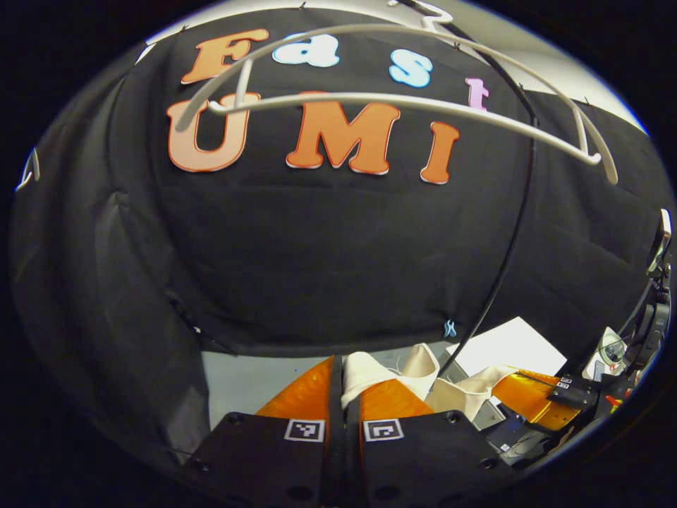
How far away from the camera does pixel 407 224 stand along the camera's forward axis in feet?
2.428

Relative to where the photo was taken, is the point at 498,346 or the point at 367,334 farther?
the point at 367,334

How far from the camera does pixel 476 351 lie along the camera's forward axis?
57.3cm

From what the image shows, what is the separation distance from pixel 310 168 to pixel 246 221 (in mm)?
279

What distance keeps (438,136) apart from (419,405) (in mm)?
794

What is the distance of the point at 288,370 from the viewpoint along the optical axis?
110.2 cm

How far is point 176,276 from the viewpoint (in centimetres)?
74.5

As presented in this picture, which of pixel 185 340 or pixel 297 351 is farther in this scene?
pixel 297 351

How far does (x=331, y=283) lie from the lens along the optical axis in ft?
2.760

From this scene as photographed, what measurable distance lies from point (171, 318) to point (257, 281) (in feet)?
1.531

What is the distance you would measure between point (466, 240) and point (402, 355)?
835 mm

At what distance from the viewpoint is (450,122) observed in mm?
576

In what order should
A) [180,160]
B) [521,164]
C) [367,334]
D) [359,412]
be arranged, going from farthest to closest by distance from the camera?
[367,334] > [521,164] > [180,160] > [359,412]

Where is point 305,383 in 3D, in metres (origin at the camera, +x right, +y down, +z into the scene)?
(-0.018, 0.077, 0.100)

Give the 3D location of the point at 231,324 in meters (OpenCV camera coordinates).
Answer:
(-0.495, 0.366, 0.914)

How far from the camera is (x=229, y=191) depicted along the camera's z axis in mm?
622

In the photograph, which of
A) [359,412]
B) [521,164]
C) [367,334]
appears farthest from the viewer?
[367,334]

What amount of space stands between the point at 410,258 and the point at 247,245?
0.589m

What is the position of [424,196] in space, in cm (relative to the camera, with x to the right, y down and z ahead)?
(28.8, -22.1, 70.0)

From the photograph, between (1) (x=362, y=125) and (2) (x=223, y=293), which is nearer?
(1) (x=362, y=125)

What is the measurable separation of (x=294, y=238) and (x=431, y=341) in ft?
3.329

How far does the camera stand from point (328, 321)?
95.6 cm

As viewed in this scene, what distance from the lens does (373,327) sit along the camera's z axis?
39.76 inches
